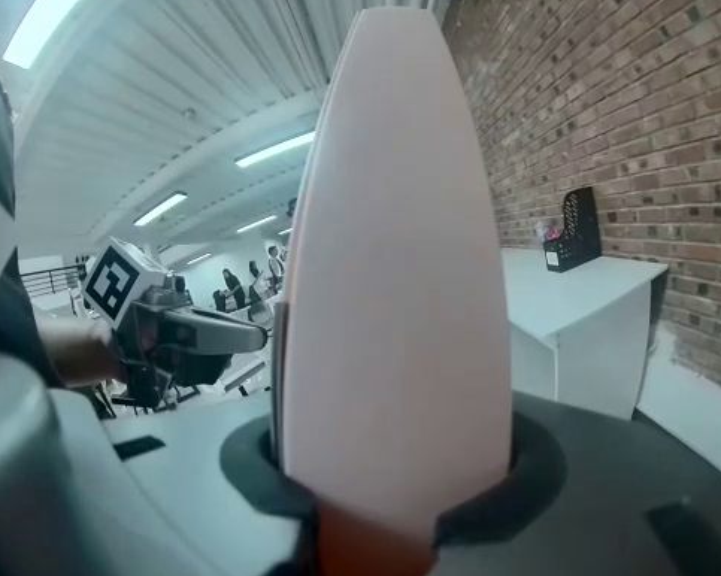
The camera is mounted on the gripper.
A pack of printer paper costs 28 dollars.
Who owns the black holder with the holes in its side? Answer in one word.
Unknown

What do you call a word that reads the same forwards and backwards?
A palindrome

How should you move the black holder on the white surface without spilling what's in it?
Keep it upright and move slowly

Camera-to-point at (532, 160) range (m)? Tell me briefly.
About 0.88 meters.

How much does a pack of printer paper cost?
A pack of printer paper costs 28 dollars.

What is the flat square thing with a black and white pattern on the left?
A fiducial marker

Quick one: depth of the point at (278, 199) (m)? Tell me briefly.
Somewhere near 4.04 meters.

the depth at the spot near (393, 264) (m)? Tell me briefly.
0.06 meters, roughly.

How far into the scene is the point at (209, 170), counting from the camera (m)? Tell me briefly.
Around 2.71 meters.

